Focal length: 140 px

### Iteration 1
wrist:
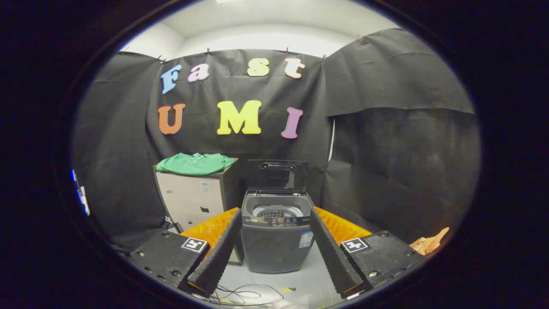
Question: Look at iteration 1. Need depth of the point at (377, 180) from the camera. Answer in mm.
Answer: The depth is 679 millimetres.

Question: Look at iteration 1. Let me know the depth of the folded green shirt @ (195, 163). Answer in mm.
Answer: Its depth is about 527 millimetres.


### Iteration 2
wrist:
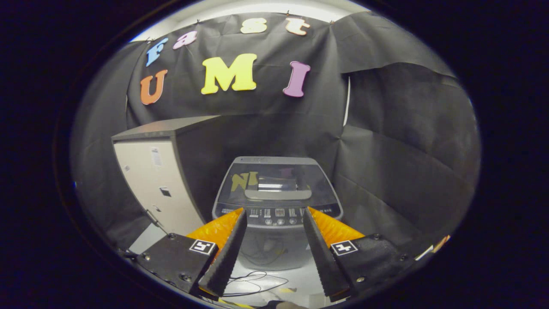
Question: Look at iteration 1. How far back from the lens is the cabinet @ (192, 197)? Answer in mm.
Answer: 498 millimetres from the camera.

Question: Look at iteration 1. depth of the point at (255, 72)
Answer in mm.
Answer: I'd estimate 1011 millimetres.

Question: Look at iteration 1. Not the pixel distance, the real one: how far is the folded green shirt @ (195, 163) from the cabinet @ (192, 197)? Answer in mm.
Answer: Best guess: 174 millimetres.

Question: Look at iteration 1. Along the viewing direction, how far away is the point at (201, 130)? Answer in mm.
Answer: Depth: 1080 millimetres.

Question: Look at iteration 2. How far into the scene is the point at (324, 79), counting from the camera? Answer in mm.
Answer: Looks like 735 millimetres.

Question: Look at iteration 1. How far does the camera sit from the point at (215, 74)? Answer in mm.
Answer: Estimated at 950 millimetres.

